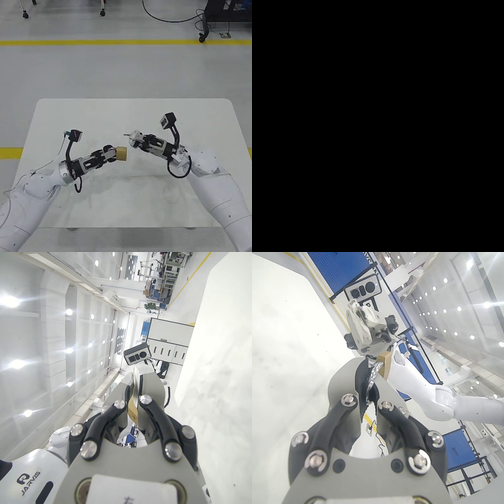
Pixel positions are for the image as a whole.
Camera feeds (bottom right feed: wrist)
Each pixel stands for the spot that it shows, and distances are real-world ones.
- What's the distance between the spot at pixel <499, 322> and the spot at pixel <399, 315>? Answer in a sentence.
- I get 340 cm.
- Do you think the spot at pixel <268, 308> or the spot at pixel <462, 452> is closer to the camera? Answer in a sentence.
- The spot at pixel <268, 308> is closer to the camera.
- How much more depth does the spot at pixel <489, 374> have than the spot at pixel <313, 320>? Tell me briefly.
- By about 497 cm.
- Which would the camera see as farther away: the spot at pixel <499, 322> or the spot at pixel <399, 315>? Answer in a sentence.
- It's the spot at pixel <499, 322>.
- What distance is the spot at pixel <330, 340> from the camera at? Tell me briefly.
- Somewhere near 54 cm.
